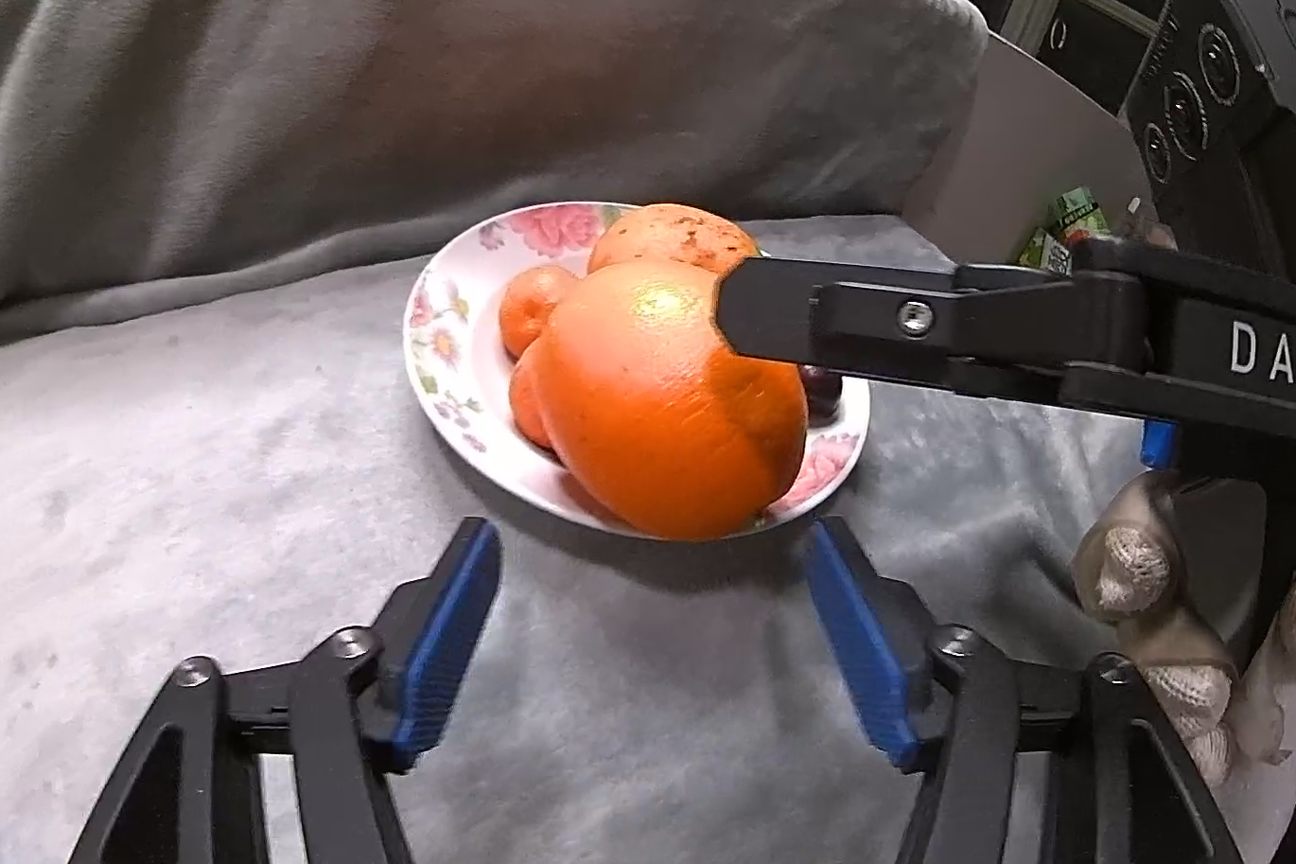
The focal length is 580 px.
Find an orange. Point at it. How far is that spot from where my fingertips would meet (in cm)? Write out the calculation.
Where the fingertips would meet: pixel (653, 527), depth ~ 13.1 cm
Orange: pixel (677, 432), depth ~ 12.2 cm
Ahead = object depth - fingertip depth = 12.2 - 13.1 = -0.9 cm
Right of the fingertips ~ 0.5 cm
Down from the fingertips ~ -2.3 cm
Total distance = sqrt(ahead**2 + right**2 + down**2) = sqrt((-0.9)**2 + 0.5**2 + (-2.3)**2) = 2.5 cm
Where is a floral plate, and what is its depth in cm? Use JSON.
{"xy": [457, 363], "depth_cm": 19.4}
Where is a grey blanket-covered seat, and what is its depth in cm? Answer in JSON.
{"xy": [210, 81], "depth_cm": 16.2}
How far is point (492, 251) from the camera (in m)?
0.236
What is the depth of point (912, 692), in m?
0.066
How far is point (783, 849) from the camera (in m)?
0.116
